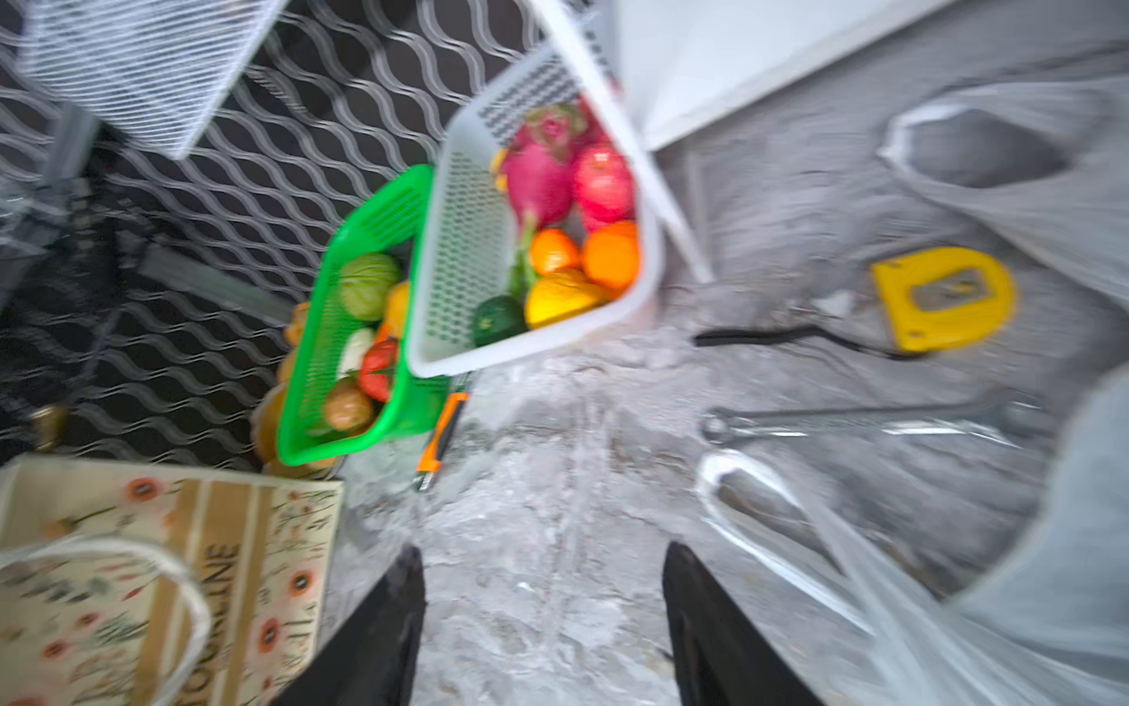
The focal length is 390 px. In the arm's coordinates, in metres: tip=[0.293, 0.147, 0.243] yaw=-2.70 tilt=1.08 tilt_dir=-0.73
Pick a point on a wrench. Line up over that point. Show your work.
Wrench: pixel (997, 418)
Going straight down, the gripper lands at: (747, 562)
Error right in the picture ≈ 0.144 m
Error up in the picture ≈ 0.065 m
Picture right, in the arm's axes = (cos(yaw), sin(yaw)) = (cos(-2.70), sin(-2.70)) = (-0.904, -0.427)
Picture up, in the arm's axes = (-sin(yaw), cos(yaw)) = (0.427, -0.904)
Move = error right × picture right + error up × picture up = 0.144 × (-0.904, -0.427) + 0.065 × (0.427, -0.904) = (-0.102, -0.120) m
New position = tip + move = (0.293, 0.147) + (-0.102, -0.120) = (0.191, 0.027) m
Distance to move = √((-0.102)² + (-0.120)²) = 0.157 m
Lined up already (within 0.02 m)? 0.157 ≥ 0.02, so no
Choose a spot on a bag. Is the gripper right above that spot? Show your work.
Bag: pixel (935, 640)
Going straight down, the gripper lands at: (747, 562)
Error right in the picture ≈ 0.080 m
Error up in the picture ≈ -0.030 m
Picture right, in the arm's axes = (cos(yaw), sin(yaw)) = (cos(-2.70), sin(-2.70)) = (-0.904, -0.427)
Picture up, in the arm's axes = (-sin(yaw), cos(yaw)) = (0.427, -0.904)
Move = error right × picture right + error up × picture up = 0.080 × (-0.904, -0.427) + (-0.030) × (0.427, -0.904) = (-0.085, -0.007) m
New position = tip + move = (0.293, 0.147) + (-0.085, -0.007) = (0.208, 0.140) m
Distance to move = √((-0.085)² + (-0.007)²) = 0.085 m
Lined up (within 0.02 m)? 0.085 ≥ 0.02, so no
